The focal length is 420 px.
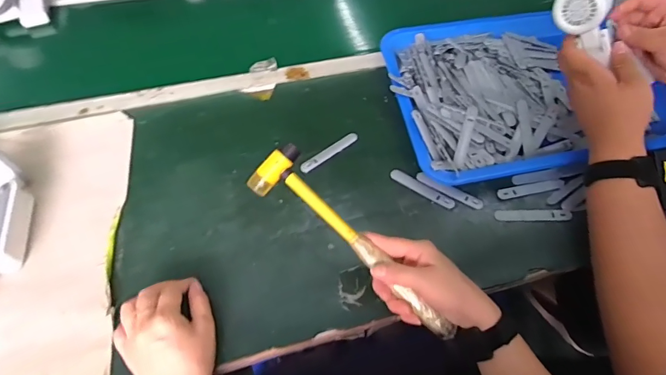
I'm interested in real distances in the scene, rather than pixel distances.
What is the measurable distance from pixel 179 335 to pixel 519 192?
1.399 ft

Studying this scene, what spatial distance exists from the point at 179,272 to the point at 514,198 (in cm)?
42.2

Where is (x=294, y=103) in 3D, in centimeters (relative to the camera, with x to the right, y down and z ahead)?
(-5.8, -13.1, 66.0)

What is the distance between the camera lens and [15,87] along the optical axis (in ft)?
2.800

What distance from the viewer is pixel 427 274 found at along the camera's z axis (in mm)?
418

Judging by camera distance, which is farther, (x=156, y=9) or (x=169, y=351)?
(x=156, y=9)

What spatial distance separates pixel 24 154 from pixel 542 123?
28.29 inches

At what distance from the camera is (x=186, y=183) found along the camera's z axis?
0.589m

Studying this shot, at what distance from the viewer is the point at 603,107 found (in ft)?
1.486

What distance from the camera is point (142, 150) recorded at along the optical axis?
622 millimetres

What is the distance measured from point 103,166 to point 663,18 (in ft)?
2.462

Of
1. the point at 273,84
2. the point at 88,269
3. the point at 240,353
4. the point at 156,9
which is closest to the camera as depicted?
the point at 240,353

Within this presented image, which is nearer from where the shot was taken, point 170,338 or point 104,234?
point 170,338

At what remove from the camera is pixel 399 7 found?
1008mm

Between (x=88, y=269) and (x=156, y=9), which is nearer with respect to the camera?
(x=88, y=269)

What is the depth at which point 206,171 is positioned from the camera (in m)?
0.598

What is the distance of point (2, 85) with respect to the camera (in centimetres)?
84.5

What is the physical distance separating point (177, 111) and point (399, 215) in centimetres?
37.4

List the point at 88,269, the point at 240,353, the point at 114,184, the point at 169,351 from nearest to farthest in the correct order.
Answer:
1. the point at 169,351
2. the point at 240,353
3. the point at 88,269
4. the point at 114,184

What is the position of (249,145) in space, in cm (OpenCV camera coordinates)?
(-11.8, -6.1, 62.3)

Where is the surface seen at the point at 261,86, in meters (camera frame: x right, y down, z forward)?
(-0.113, -0.164, 0.692)

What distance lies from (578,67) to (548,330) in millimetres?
866

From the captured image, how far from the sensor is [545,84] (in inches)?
24.33
